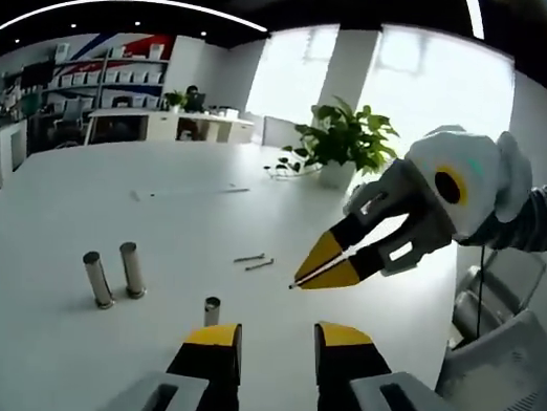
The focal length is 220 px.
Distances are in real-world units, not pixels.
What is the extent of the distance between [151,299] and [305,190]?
23.64 inches

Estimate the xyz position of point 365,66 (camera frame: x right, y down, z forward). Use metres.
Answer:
(1.139, -1.783, 2.236)

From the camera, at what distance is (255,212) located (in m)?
0.484

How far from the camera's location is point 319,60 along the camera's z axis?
290.4 centimetres

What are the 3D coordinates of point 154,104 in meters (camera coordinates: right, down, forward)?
(-2.636, -2.335, 4.105)

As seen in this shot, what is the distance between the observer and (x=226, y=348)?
0.070m

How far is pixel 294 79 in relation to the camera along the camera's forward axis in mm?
3310

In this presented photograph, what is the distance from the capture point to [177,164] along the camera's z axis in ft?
2.160

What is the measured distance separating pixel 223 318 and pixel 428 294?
0.411 meters

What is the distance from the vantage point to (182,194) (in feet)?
1.546

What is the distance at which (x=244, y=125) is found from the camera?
3265 mm

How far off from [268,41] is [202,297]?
16.137 ft

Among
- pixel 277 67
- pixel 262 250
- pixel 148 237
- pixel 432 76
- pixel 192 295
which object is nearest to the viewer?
pixel 192 295

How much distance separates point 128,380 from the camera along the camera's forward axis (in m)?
0.116

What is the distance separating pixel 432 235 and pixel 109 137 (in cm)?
508.1

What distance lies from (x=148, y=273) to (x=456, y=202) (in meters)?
0.319

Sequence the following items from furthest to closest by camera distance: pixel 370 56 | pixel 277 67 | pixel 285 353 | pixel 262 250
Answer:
1. pixel 277 67
2. pixel 370 56
3. pixel 262 250
4. pixel 285 353

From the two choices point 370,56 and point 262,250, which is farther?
point 370,56

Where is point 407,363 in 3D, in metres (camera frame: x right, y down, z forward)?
(0.180, 0.203, 0.198)

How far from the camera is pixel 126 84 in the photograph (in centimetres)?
346.0

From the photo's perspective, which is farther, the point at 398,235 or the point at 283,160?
the point at 283,160

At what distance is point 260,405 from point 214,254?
0.223 m

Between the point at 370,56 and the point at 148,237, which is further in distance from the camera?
the point at 370,56
